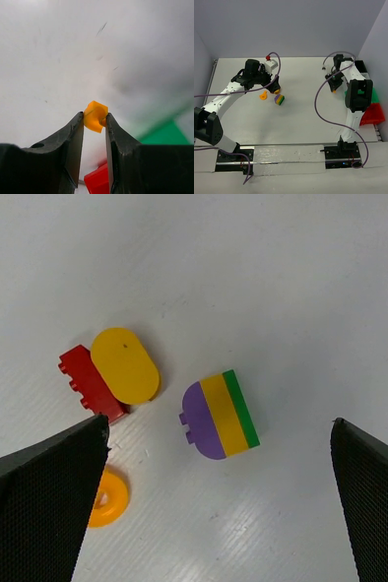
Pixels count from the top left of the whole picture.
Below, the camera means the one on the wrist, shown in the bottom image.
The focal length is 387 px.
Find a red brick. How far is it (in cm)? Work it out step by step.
Pixel: (87, 385)
Endpoints: (68, 351), (114, 420)
Apparent size = √((114 - 68)² + (420 - 351)²) = 83 px
Real size ≈ 6.3 cm
Distance from the camera = focal length · real size / apparent size = 387 · 6.3 / 83 = 29.4 cm
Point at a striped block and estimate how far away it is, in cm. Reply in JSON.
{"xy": [219, 415], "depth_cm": 30.2}
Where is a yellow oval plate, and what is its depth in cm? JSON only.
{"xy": [125, 365], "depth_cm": 29.6}
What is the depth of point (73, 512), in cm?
11.8
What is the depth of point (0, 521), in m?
0.082
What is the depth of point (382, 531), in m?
0.096
